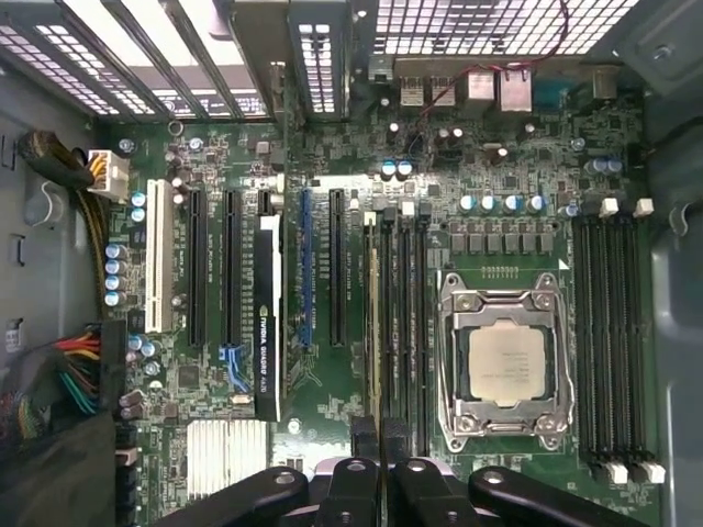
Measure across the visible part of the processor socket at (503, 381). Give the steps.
Real size: about 8.2 cm
Edge pixels: (502, 290), (505, 434)
Apparent size = sqrt((505 - 502)^2 + (434 - 290)^2) = 144 px
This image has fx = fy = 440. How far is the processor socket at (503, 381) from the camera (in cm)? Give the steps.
Depth = focal length * real size / apparent size = 440 * 8.2 / 144 = 25.1 cm
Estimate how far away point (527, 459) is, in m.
0.249
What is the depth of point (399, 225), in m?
0.254
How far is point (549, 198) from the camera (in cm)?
25.8
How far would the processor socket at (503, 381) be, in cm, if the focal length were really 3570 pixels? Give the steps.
Depth = focal length * real size / apparent size = 3570 * 8.2 / 144 = 203.3 cm
